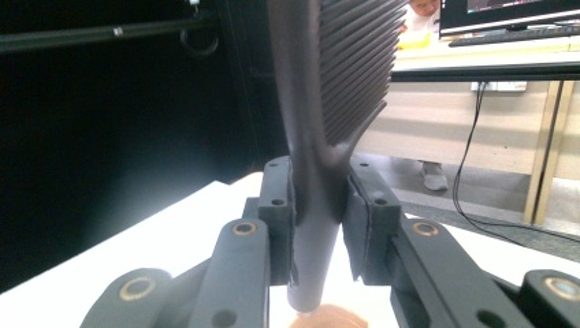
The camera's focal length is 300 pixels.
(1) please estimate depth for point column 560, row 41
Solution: About 97.0 cm.
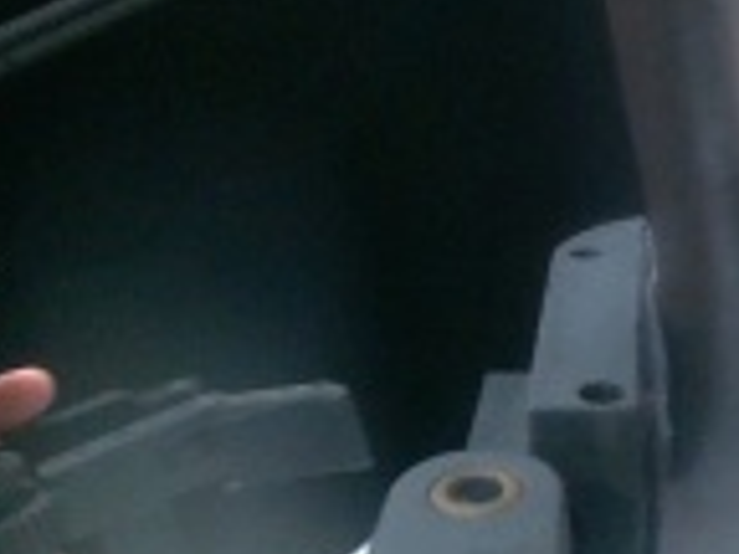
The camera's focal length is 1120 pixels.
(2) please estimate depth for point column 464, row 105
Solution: About 139.0 cm.
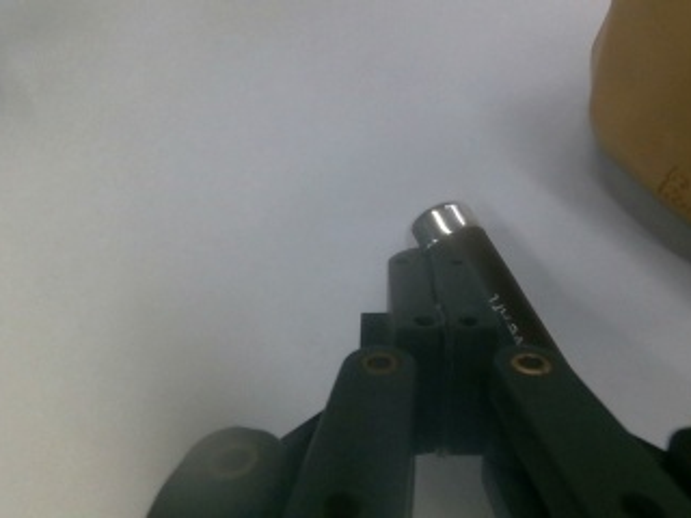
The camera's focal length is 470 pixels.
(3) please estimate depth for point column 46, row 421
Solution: About 14.2 cm.
